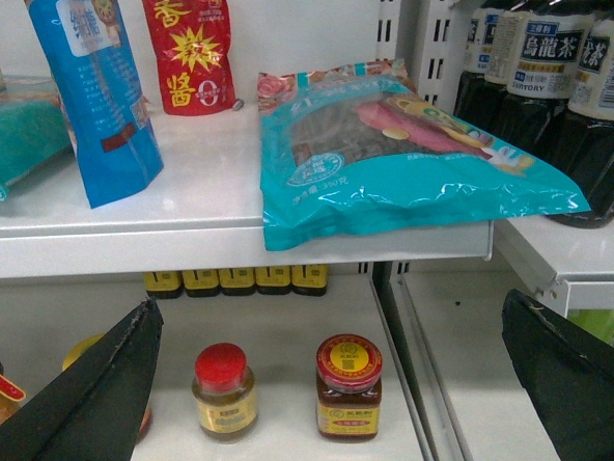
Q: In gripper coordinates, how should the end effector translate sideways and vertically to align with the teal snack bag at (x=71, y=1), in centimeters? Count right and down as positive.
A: [-14.9, -5.8]
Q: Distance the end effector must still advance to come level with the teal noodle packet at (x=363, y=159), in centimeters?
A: 19.9
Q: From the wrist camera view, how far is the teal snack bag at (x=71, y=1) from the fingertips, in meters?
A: 0.280
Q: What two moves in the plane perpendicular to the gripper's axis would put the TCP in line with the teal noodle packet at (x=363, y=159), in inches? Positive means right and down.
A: [+1.7, +1.5]
